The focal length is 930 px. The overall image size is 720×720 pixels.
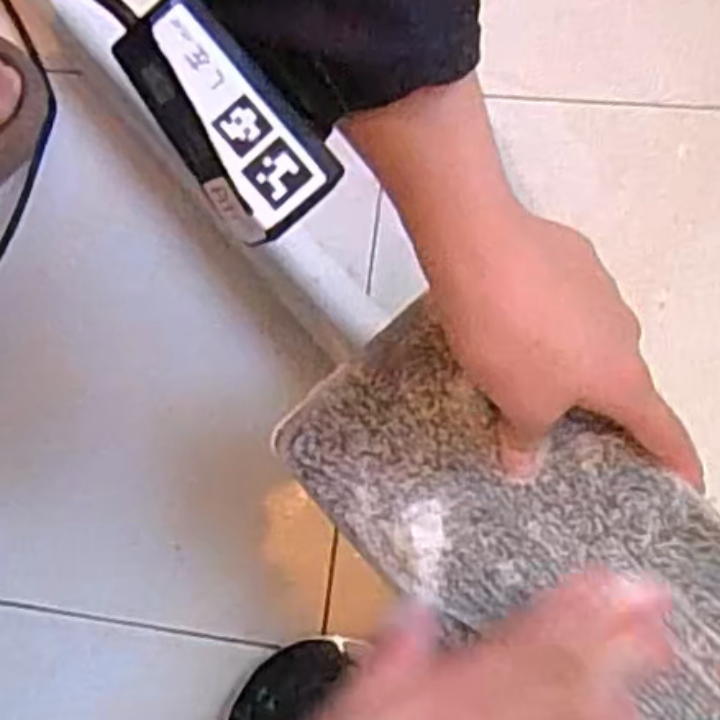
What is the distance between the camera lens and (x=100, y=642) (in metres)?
0.488

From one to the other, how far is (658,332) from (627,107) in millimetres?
132

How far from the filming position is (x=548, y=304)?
31.5cm

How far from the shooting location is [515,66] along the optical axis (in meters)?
0.533

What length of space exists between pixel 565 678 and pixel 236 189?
231 millimetres

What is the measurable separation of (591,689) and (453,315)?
0.538ft

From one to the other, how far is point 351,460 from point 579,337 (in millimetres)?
110

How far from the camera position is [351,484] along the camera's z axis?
38.6 cm

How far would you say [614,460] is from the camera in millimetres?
382

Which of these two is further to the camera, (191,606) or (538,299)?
(191,606)

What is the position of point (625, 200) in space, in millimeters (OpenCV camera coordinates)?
(146, -88, 512)

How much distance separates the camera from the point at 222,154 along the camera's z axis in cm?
25.4

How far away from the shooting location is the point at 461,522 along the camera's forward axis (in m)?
0.386

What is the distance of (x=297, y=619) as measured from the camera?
1.571ft

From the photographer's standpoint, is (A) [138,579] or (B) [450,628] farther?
(A) [138,579]

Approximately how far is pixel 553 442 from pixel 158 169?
0.922 feet

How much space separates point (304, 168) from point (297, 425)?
0.150 m

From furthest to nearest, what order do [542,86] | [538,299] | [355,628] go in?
[542,86] → [355,628] → [538,299]

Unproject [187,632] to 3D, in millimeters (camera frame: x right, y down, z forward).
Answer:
(-87, 136, 484)

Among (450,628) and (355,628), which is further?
(355,628)

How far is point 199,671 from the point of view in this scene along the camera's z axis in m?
0.484

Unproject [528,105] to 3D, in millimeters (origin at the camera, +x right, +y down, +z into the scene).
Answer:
(97, -146, 528)

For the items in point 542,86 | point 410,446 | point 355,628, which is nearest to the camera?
point 410,446
